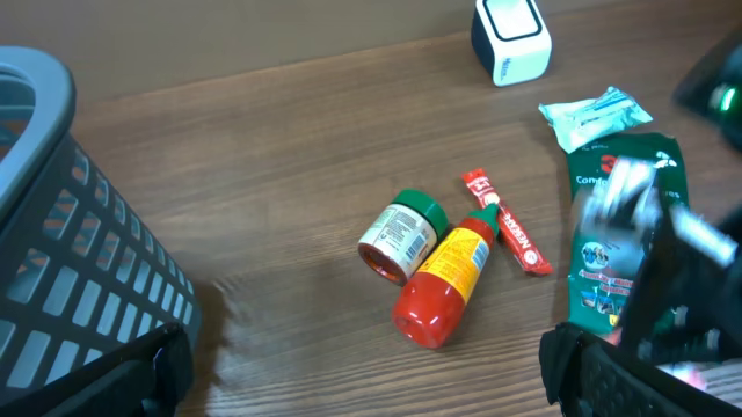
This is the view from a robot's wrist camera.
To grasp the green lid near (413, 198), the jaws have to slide right.
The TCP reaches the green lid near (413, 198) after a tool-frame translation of 4.4 cm to the right, 9.3 cm down and 29.2 cm forward.
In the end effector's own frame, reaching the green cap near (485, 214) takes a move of 12.7 cm to the right, 11.9 cm down and 30.7 cm forward.
